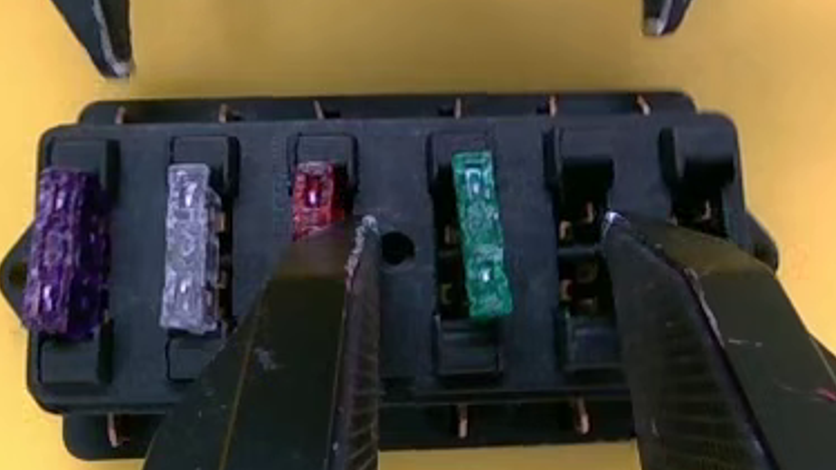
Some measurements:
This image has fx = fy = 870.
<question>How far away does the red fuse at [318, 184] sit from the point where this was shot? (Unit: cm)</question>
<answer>The red fuse at [318, 184] sits about 10.7 cm away.</answer>
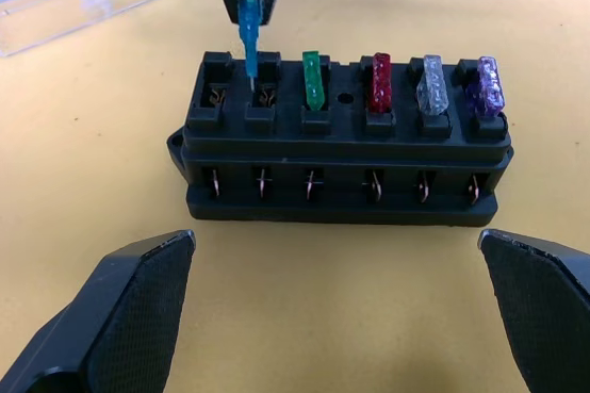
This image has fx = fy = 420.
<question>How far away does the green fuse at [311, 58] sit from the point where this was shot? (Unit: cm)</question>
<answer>The green fuse at [311, 58] sits about 12.1 cm away.</answer>
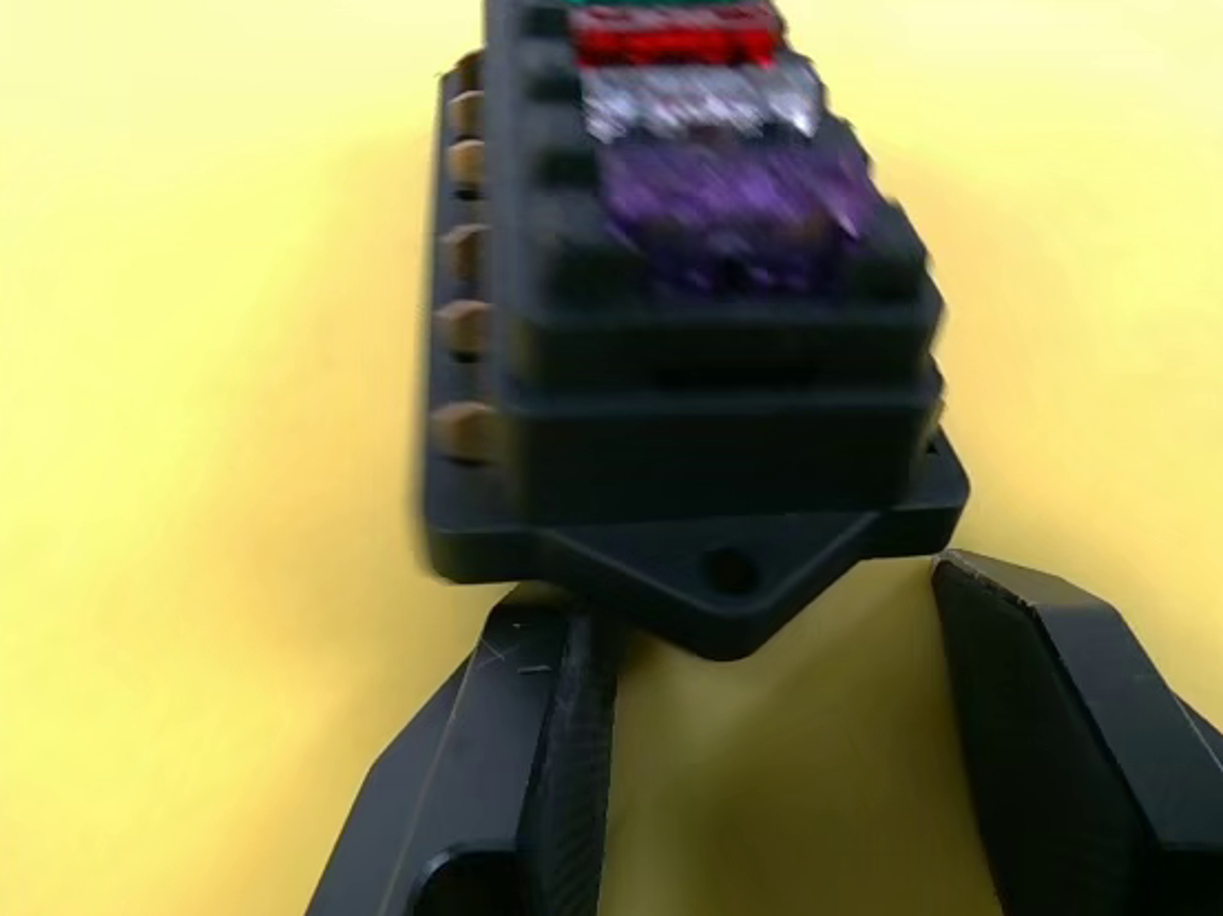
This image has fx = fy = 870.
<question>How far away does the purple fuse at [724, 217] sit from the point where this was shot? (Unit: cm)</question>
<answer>The purple fuse at [724, 217] sits about 7.2 cm away.</answer>
